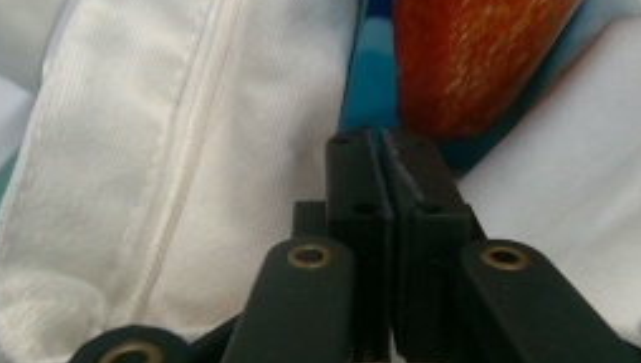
[request] Estimate the distance that separates the point at <243, 170> and the point at <622, 250>. Measure in inches.
[reply] 5.0
[request] Estimate the distance that separates the point at <442, 318> and the point at <82, 331>. Measure in inches.
[reply] 3.0
[request] Estimate the distance that separates the point at <571, 303> and the point at <359, 218>. Measure in inches.
[reply] 1.3
